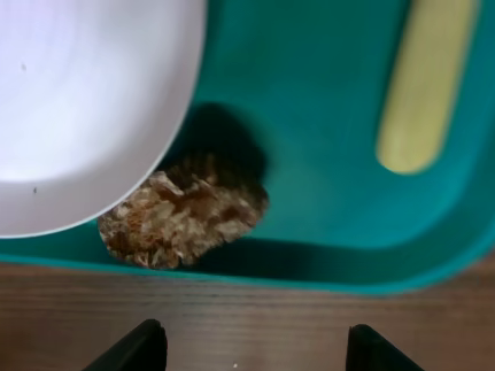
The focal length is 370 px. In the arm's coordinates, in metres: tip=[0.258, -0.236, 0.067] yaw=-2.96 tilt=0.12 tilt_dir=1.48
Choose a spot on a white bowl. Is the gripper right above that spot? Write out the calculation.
White bowl: pixel (43, 85)
Where the gripper would land: (259, 224)
Gap right in the picture ≈ -0.077 m
Gap up in the picture ≈ 0.045 m
Picture right, in the arm's axes = (cos(yaw), sin(yaw)) = (cos(-2.96), sin(-2.96)) = (-0.984, -0.181)
Picture up, in the arm's axes = (-sin(yaw), cos(yaw)) = (0.181, -0.984)
Move = gap right · picture right + gap up · picture up = -0.077 · (-0.984, -0.181) + 0.045 · (0.181, -0.984) = (0.084, -0.030) m
Goal = tip + move = (0.258, -0.236) + (0.084, -0.030) = (0.342, -0.266) m
Distance to move = √(0.084² + (-0.030)²) = 0.089 m
Lined up (within 0.02 m)? 0.089 ≥ 0.02, so no
